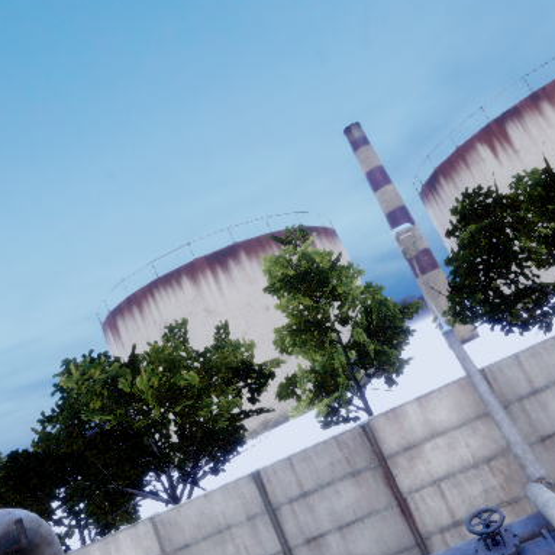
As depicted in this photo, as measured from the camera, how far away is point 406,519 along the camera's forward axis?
10.4 meters

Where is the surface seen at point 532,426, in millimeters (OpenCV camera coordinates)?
(5738, 3356, 10199)

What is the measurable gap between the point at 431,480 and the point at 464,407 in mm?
1810

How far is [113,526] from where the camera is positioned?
1725cm

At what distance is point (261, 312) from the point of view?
77960 millimetres

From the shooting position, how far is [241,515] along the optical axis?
440 inches

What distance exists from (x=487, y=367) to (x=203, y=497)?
7.45m

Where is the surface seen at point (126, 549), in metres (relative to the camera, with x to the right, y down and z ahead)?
(-3.71, 6.78, 11.79)

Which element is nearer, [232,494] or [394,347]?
[232,494]

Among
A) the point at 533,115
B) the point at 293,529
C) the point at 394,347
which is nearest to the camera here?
the point at 293,529

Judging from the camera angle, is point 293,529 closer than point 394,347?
Yes

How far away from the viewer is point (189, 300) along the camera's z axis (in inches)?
3114

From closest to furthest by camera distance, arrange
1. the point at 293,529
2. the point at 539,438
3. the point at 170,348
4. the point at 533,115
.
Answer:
1. the point at 539,438
2. the point at 293,529
3. the point at 170,348
4. the point at 533,115

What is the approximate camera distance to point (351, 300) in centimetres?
1806

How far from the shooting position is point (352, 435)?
35.6ft

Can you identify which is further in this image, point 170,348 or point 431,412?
point 170,348

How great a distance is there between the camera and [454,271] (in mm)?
13805

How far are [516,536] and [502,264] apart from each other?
949 centimetres

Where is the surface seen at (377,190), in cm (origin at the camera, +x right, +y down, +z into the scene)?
(1592, -1365, 7231)

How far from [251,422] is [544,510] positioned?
6949 cm

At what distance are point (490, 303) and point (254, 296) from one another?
63381 mm

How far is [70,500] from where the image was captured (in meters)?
14.9

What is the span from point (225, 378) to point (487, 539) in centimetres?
898
